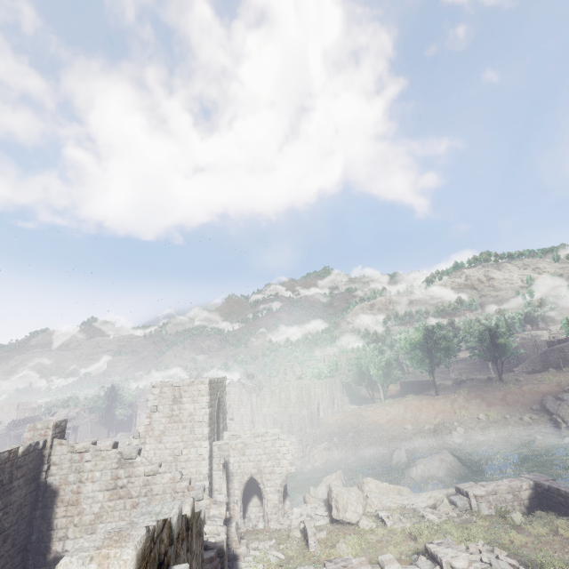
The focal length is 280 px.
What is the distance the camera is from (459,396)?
45.5 meters

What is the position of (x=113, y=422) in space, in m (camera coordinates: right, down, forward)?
(-48.05, 38.81, 79.88)

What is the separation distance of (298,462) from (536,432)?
3043cm

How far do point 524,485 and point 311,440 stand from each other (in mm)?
30822

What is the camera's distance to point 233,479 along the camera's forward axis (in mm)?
20438

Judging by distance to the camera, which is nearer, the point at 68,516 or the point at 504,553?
the point at 504,553

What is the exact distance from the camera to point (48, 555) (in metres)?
13.9

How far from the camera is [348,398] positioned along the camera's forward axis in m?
61.8

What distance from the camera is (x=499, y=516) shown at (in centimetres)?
1611

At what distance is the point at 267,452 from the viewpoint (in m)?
20.9

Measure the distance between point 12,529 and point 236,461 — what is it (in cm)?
1201

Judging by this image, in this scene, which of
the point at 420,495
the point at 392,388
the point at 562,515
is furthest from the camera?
the point at 392,388

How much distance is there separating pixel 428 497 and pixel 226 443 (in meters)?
14.7

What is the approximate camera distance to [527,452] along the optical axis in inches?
1296

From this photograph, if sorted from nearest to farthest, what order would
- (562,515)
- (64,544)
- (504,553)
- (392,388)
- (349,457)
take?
(504,553), (64,544), (562,515), (349,457), (392,388)

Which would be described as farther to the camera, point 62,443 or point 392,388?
point 392,388

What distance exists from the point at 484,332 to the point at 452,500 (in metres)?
42.6

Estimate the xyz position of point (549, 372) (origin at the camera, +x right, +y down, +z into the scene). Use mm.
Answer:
(42647, 14216, 45719)

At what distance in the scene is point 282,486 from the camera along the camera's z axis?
20.2m

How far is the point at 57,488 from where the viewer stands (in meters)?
14.7

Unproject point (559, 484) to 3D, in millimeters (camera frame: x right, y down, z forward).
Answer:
(16608, 12101, 17172)

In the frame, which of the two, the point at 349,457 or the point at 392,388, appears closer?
the point at 349,457

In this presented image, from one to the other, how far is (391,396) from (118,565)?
70.0m
